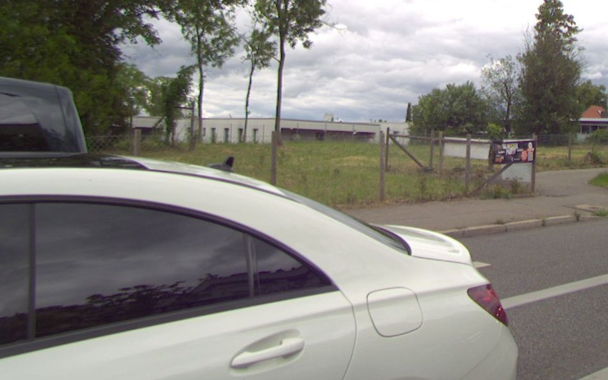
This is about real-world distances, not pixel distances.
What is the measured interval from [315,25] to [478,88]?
32.4 metres

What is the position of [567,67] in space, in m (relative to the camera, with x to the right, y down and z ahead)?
(24.55, -10.89, 55.81)

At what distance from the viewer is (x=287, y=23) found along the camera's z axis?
32021mm

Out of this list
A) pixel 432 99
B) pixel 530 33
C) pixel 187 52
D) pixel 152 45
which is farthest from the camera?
pixel 530 33

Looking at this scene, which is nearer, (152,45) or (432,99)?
(152,45)

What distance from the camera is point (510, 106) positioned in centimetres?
5770

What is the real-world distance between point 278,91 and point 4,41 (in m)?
13.9

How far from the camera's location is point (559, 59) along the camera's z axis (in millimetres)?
54295

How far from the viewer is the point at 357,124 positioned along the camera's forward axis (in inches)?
2586

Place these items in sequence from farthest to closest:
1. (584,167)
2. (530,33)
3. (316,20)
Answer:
(530,33)
(316,20)
(584,167)

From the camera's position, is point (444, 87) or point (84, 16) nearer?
point (84, 16)

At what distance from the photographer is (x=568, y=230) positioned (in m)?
9.64

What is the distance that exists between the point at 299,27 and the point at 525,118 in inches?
1273

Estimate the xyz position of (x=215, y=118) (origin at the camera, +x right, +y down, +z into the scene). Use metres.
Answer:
(-9.15, -7.41, 69.82)

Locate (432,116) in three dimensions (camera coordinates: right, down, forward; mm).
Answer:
(11149, -6016, 53883)

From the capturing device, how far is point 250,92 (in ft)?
136

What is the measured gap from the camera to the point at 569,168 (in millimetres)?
21717

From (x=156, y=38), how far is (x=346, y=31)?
1209 centimetres

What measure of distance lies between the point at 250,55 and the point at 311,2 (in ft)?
30.2

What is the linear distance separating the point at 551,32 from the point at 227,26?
104ft

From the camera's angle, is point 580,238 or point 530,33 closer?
point 580,238

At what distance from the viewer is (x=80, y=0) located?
2560 cm

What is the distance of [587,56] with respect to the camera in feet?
180
